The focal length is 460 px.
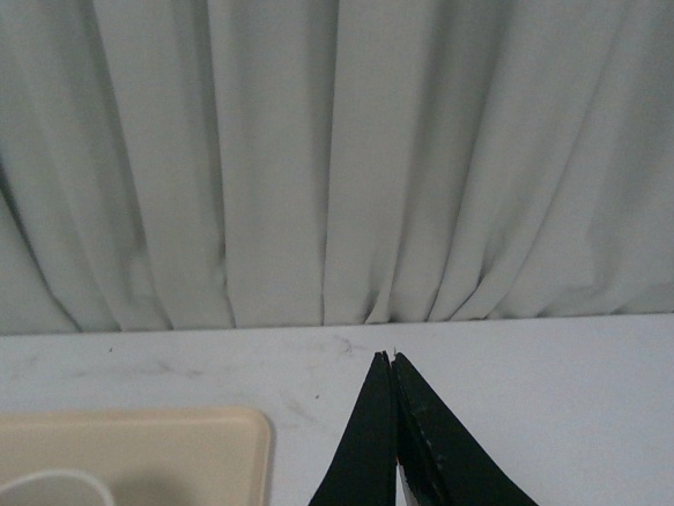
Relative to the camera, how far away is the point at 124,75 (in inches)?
13.23

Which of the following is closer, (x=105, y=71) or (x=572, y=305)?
(x=105, y=71)

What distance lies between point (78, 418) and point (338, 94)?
0.360m

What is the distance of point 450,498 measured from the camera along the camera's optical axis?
0.061 meters

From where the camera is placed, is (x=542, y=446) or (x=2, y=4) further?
(x=542, y=446)

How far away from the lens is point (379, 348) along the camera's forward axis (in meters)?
0.495

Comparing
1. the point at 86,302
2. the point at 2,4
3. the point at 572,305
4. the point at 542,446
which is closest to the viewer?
the point at 2,4

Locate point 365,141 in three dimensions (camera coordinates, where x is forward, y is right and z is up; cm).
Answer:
(37.3, 2.3, 9.0)

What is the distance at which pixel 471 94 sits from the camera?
383 mm

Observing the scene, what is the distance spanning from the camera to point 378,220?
0.420 metres

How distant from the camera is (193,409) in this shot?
1.338 ft

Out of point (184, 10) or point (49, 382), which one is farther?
point (49, 382)

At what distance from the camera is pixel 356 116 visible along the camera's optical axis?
0.361m

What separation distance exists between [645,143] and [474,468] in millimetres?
447

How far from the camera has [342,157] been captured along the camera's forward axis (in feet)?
1.256

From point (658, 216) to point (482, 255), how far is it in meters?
0.172

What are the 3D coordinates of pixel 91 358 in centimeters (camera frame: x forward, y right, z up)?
(48.1, -26.0, -11.2)

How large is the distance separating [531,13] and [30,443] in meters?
0.525

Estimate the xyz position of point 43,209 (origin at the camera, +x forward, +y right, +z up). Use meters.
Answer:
(0.414, -0.267, 0.039)

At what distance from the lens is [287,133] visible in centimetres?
38.0

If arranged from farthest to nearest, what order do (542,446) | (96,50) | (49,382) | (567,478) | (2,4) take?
(49,382)
(542,446)
(567,478)
(96,50)
(2,4)

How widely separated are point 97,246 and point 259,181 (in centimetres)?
16.6

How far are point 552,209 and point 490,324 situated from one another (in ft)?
0.518
